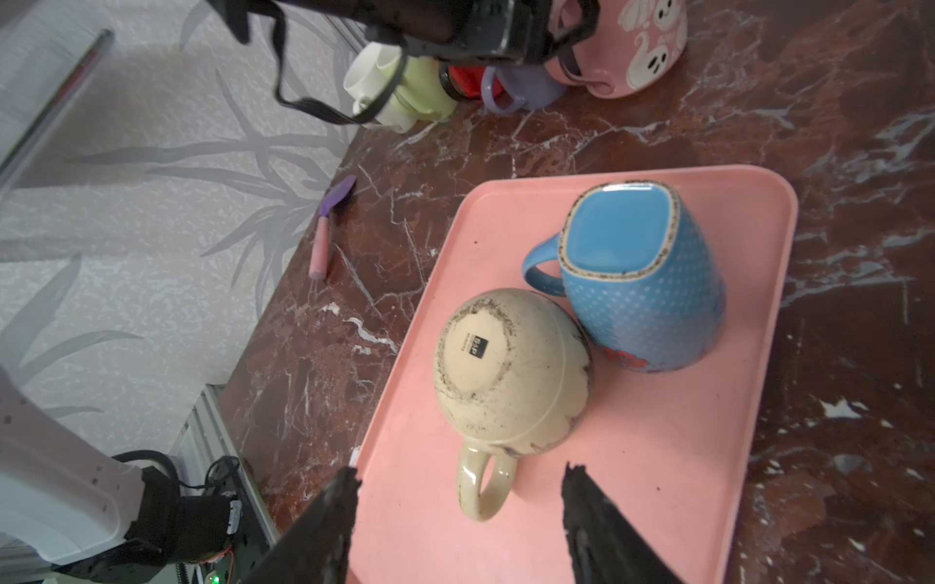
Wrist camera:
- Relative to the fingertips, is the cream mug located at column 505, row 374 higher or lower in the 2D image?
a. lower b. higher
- b
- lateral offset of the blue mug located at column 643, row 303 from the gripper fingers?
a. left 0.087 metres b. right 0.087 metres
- b
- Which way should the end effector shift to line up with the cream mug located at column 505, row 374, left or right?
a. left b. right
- b
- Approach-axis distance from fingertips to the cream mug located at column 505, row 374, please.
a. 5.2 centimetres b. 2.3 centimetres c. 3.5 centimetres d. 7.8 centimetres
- d
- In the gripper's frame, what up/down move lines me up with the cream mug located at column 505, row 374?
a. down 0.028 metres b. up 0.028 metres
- a
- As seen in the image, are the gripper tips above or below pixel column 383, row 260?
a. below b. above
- a
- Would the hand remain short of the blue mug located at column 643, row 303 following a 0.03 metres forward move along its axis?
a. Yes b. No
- a
